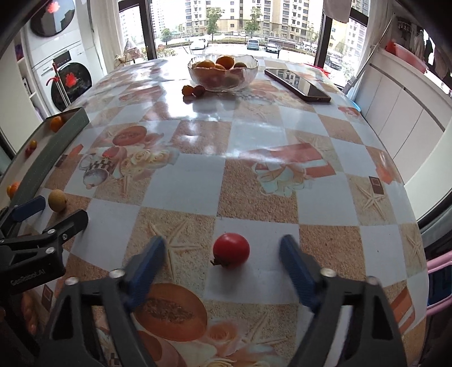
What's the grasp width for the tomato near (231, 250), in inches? About 0.9 in.
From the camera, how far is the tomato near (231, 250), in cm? About 9.8 cm.
